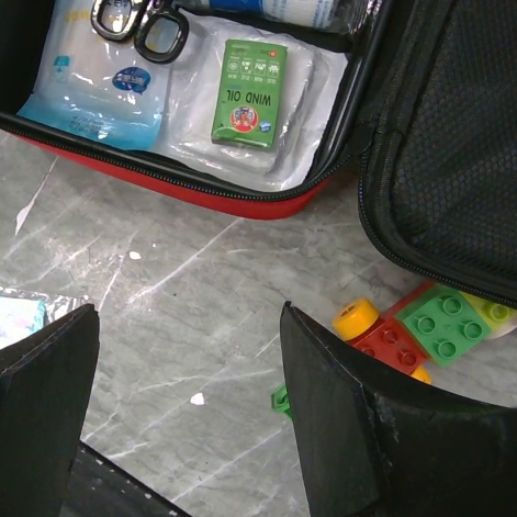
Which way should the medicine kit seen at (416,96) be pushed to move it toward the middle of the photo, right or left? left
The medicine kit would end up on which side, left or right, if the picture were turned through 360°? right
